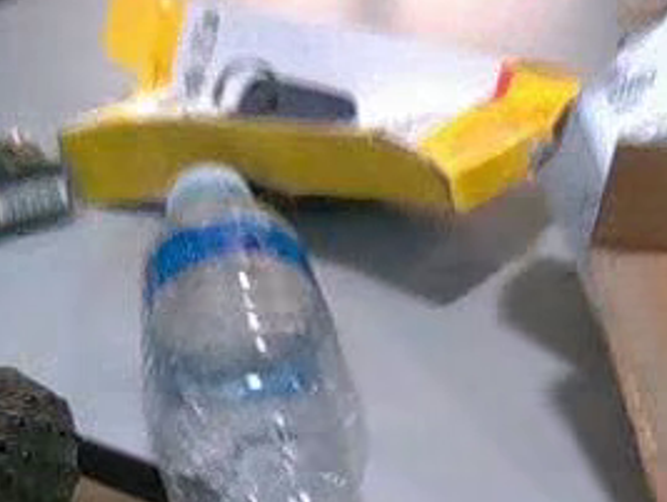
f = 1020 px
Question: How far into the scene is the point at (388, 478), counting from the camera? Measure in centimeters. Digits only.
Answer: 26.7

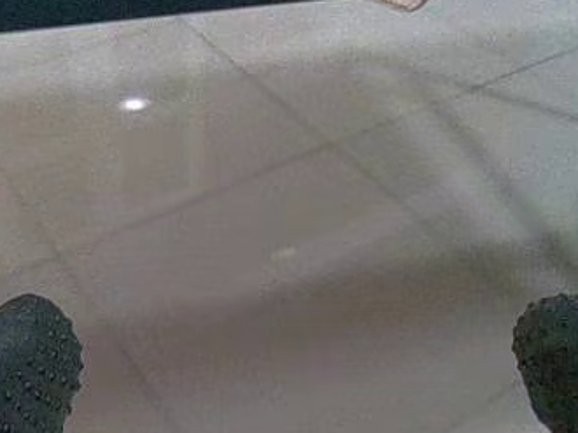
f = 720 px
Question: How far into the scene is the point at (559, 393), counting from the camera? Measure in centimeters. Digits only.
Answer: 9.1

